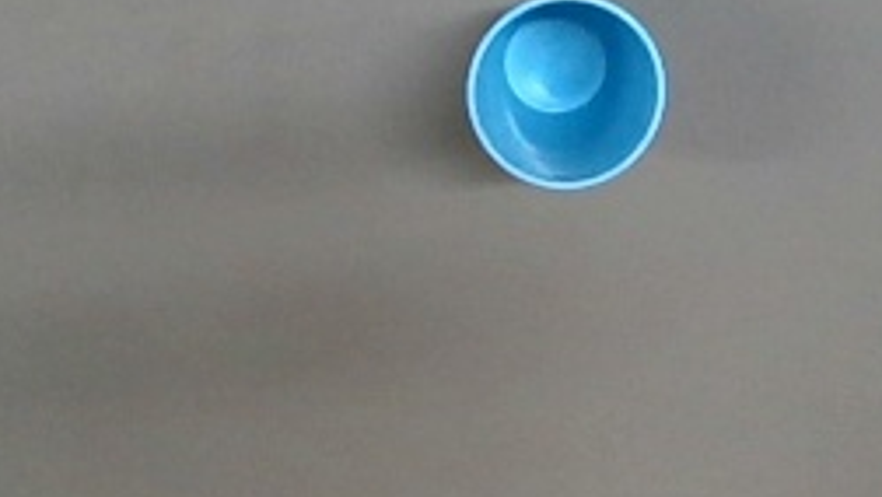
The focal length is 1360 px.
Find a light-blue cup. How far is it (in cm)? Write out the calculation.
Location: (568, 78)
Edge pixels: (467, 91), (666, 91)
Span in the image = 666 - 467 = 199 px
Physical span ≈ 8.8 cm
Distance = focal length * physical span / span in the image = 1360 * 8.8 / 199 = 60.1 cm
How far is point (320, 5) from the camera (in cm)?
64.1
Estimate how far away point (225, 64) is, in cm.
64.6
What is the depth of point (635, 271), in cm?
65.5
